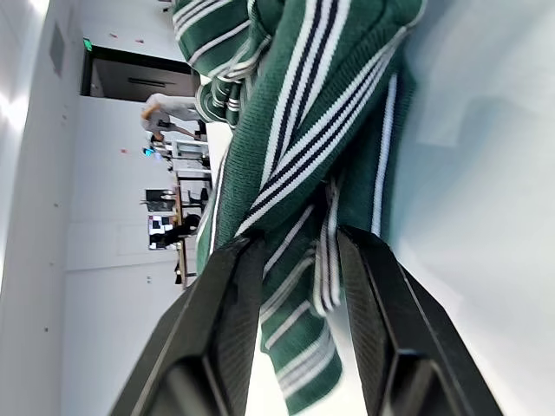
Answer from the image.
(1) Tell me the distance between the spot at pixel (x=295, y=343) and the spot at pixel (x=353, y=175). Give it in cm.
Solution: ~7.4 cm
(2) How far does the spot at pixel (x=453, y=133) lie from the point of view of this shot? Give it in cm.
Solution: Somewhere near 8.7 cm.
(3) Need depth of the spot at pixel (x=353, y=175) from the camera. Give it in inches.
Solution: Looks like 3.9 in.
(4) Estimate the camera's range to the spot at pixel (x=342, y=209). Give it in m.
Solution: It's about 0.098 m away.
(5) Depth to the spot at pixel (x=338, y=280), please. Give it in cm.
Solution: Around 9.9 cm.
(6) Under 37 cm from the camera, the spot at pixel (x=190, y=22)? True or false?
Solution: true
